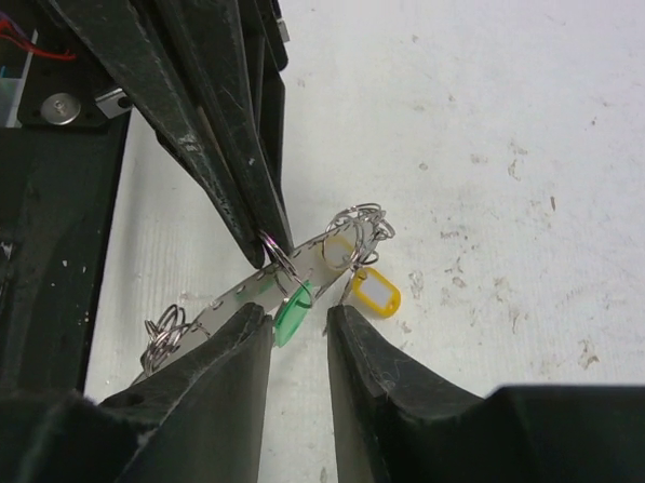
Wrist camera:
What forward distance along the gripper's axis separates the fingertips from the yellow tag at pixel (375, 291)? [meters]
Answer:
0.114 m
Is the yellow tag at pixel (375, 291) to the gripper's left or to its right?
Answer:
right
